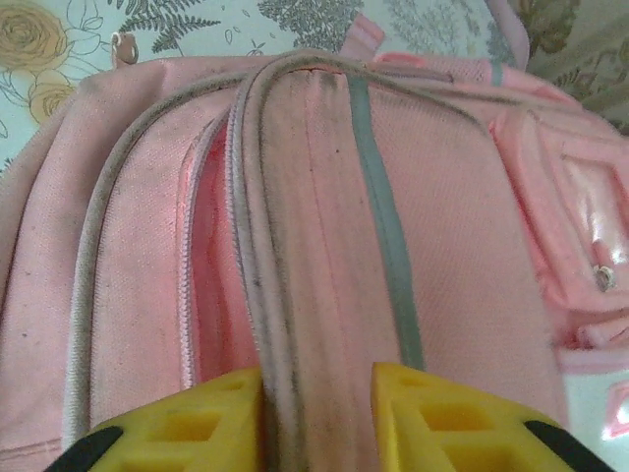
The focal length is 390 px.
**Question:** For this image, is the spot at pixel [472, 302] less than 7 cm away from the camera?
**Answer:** No

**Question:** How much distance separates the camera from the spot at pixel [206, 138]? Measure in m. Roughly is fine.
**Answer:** 0.12 m

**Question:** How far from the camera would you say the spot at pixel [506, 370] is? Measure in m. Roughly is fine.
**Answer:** 0.15 m

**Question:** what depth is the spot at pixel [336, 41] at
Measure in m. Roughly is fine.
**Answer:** 0.28 m

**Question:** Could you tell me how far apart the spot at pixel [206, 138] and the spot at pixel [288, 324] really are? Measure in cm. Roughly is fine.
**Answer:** 6 cm

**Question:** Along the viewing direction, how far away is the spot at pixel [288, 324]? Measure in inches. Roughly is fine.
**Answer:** 3 in

